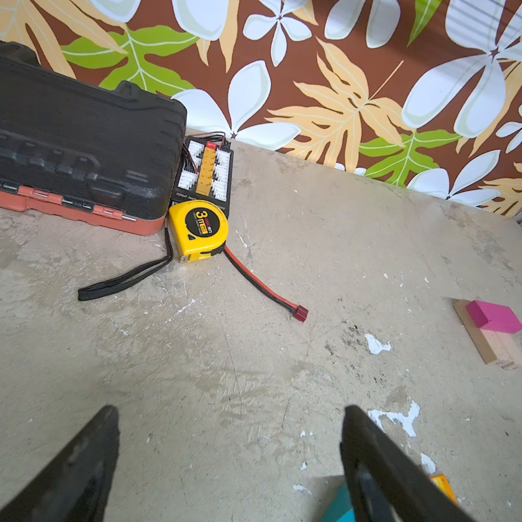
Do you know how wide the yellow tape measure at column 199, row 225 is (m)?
Around 0.055 metres, I'd say.
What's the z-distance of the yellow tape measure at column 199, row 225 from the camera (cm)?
The camera is 28.8 centimetres from the yellow tape measure at column 199, row 225.
